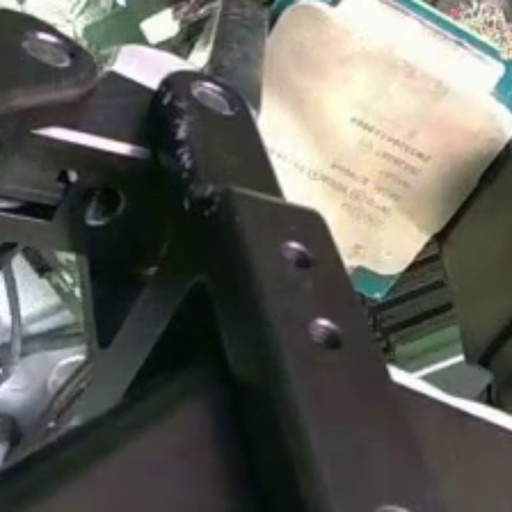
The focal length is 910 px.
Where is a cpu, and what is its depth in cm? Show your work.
Location: (385, 138)
Edge pixels: (270, 20), (467, 195)
Apparent size = √((467 − 270)² + (195 − 20)²) = 264 px
Actual size ≈ 4.4 cm
Depth = focal length × actual size / apparent size = 910 × 4.4 / 264 = 15.2 cm
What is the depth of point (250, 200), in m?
0.09
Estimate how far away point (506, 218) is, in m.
0.14
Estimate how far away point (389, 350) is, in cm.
31.2
